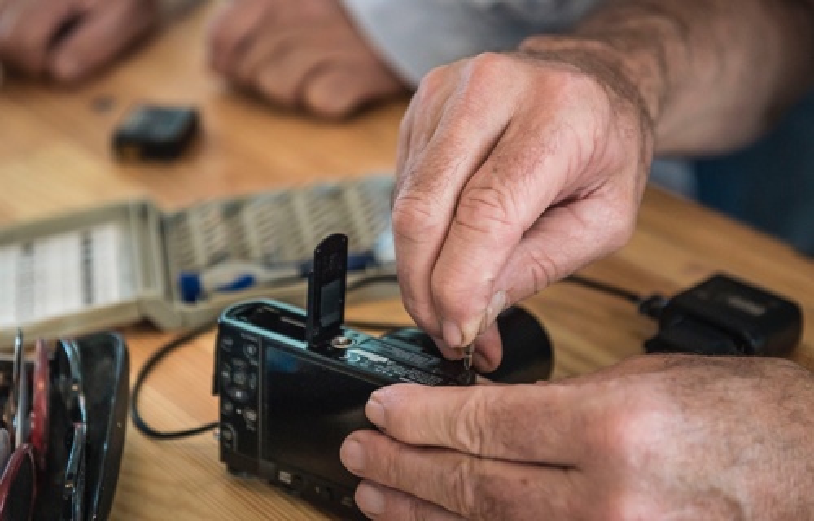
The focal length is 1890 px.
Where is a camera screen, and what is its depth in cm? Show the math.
Location: (311, 414)
Edge pixels: (290, 354), (334, 482)
Size in the image = √((334 - 290)² + (482 - 354)²) = 135 px
Actual size ≈ 5.0 cm
Depth = focal length × actual size / size in the image = 1890 × 5.0 / 135 = 70.0 cm
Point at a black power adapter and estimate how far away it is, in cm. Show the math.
Location: (725, 321)
Edge pixels: (640, 310), (801, 323)
Size in the image = √((801 - 640)² + (323 - 310)²) = 162 px
Actual size ≈ 6.9 cm
Depth = focal length × actual size / size in the image = 1890 × 6.9 / 162 = 80.5 cm
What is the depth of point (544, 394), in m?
0.640
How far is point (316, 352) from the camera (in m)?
0.692
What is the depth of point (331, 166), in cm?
101.4
